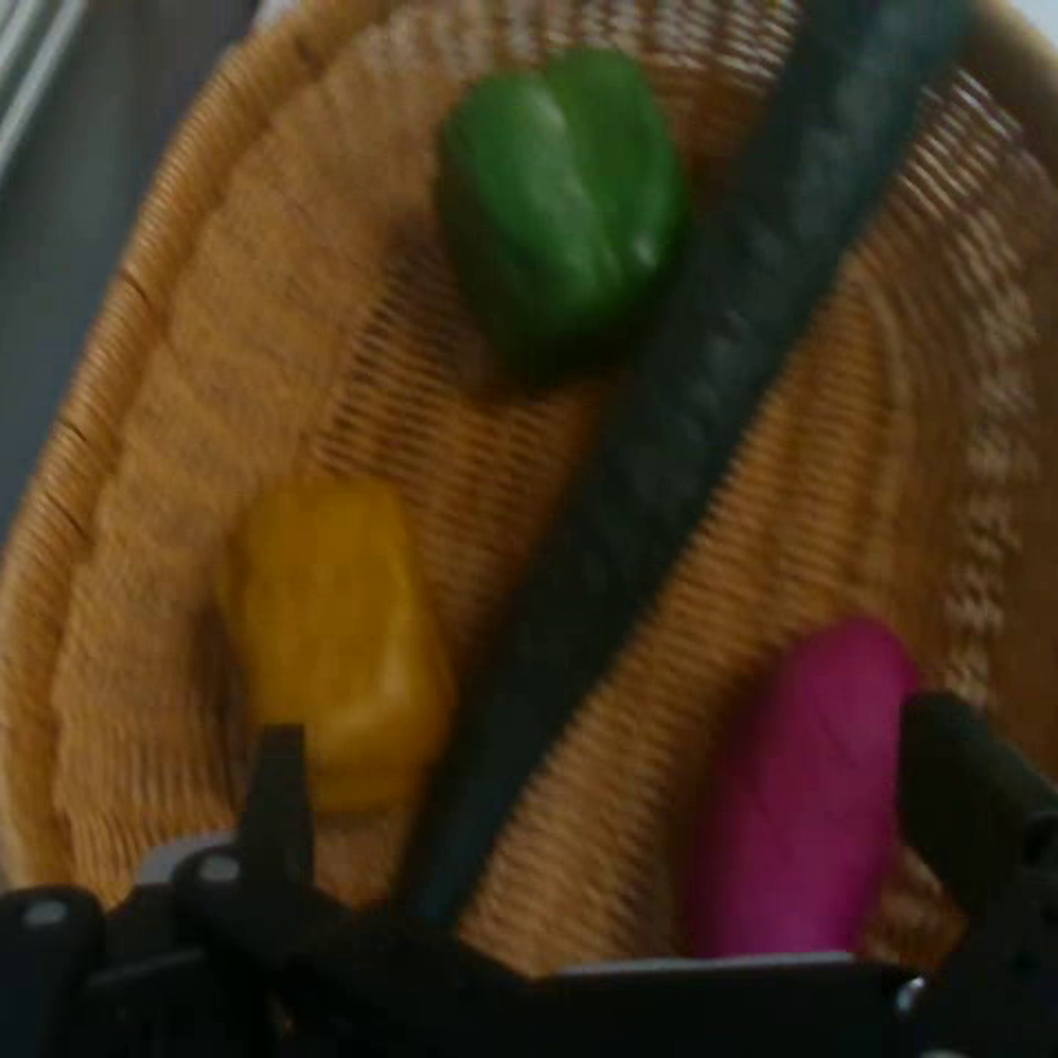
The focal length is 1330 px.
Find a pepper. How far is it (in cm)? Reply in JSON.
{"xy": [560, 177], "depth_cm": 36.5}
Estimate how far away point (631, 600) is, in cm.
31.1
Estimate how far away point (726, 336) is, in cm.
30.2
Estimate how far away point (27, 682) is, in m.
0.354
